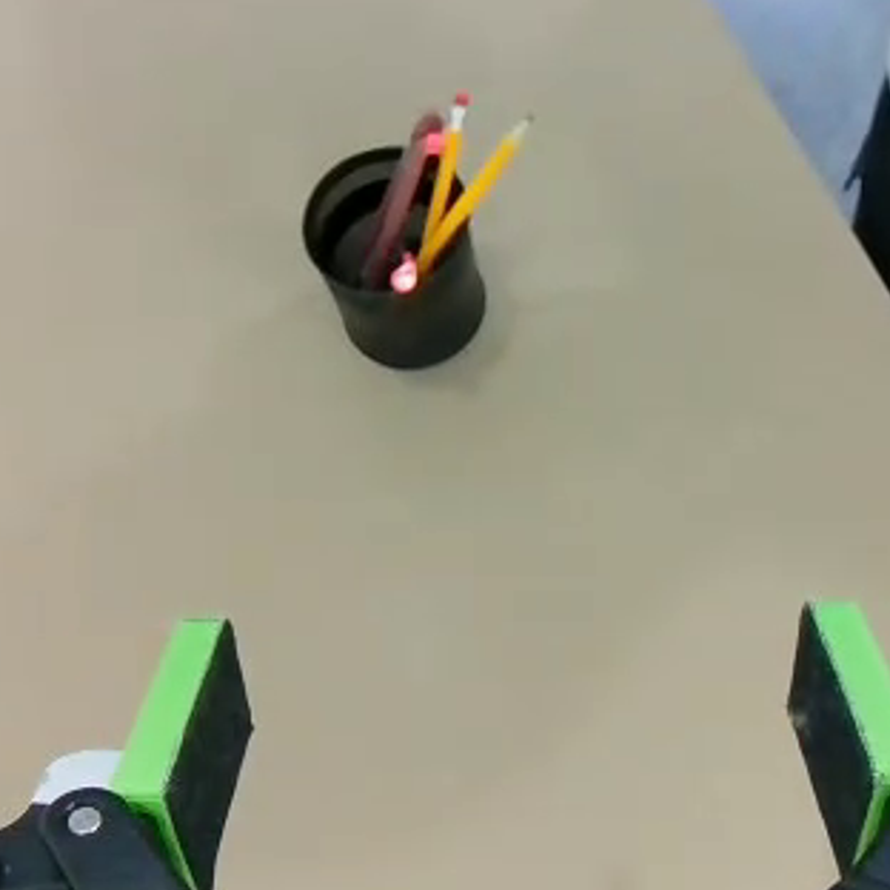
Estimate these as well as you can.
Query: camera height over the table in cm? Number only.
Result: 52.6
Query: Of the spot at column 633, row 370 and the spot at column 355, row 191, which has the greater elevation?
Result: spot at column 355, row 191
